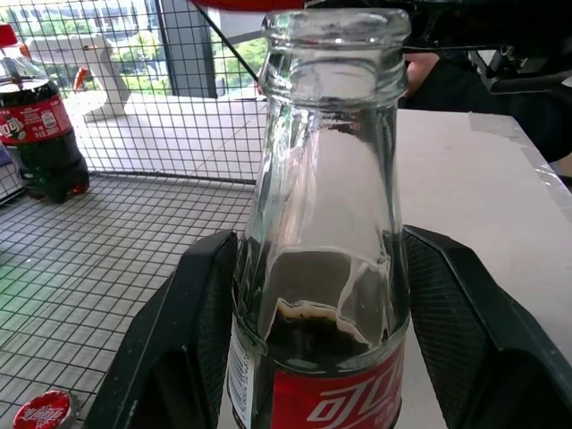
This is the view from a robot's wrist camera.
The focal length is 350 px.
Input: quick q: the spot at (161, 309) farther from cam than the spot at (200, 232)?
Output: no
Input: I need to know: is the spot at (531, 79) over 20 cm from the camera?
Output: no
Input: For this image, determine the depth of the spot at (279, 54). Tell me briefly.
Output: Close to 7.4 cm.
